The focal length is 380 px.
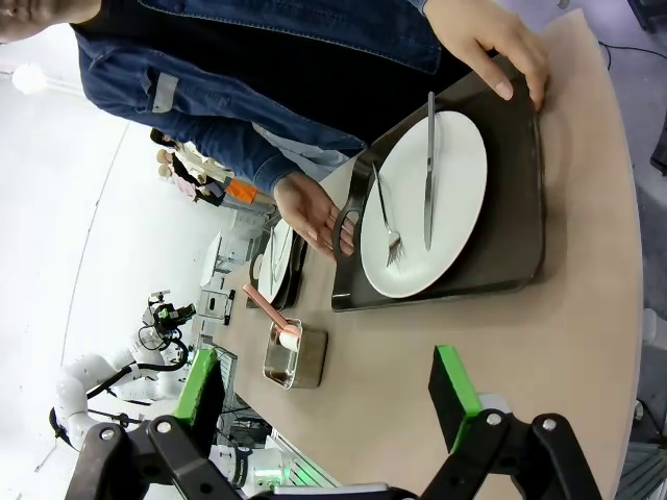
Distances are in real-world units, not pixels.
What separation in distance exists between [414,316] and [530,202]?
0.672ft

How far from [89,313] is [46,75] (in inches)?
129.59

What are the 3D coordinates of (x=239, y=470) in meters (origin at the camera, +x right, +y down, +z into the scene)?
(-0.276, 0.613, 0.942)

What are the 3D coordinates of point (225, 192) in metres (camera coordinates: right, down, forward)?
(-1.304, -0.773, 4.332)

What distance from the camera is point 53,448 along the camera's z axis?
10.151 feet

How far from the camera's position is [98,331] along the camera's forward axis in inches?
154.00

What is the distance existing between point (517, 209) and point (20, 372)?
5.00 m

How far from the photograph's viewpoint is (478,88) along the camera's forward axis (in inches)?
17.75

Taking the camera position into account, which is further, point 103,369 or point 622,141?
point 103,369

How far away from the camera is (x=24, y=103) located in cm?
379.1

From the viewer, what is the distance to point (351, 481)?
0.48 meters

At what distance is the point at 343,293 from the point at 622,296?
1.516ft

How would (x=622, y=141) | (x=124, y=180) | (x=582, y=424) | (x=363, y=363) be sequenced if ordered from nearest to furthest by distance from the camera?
(x=582, y=424)
(x=622, y=141)
(x=363, y=363)
(x=124, y=180)

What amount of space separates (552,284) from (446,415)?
245 millimetres

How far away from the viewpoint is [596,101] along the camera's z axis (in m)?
0.28

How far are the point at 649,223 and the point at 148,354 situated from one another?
1.67 m

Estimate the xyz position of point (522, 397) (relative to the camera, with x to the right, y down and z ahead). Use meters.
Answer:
(0.167, 0.125, 0.293)

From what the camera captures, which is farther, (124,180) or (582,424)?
(124,180)

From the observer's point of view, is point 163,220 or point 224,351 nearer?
point 224,351

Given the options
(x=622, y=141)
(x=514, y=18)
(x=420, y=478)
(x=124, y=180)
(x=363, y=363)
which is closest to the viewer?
(x=622, y=141)

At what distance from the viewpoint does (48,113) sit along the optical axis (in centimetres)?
397.0

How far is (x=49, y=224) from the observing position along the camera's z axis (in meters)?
3.87

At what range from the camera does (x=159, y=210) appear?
4.62 m
